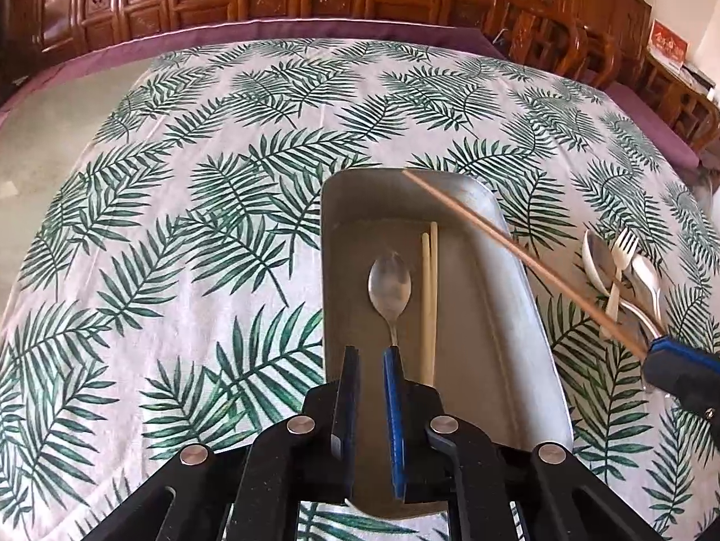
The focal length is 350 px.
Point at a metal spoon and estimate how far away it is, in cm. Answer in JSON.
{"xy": [390, 277], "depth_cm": 23.3}
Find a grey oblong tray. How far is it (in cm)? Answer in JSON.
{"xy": [497, 377], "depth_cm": 21.4}
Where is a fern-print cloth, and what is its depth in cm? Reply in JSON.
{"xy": [164, 321], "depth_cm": 20.7}
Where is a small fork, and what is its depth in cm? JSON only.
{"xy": [625, 244], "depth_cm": 29.0}
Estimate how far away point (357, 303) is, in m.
0.23
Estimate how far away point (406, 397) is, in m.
0.09
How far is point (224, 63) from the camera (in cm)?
43.6
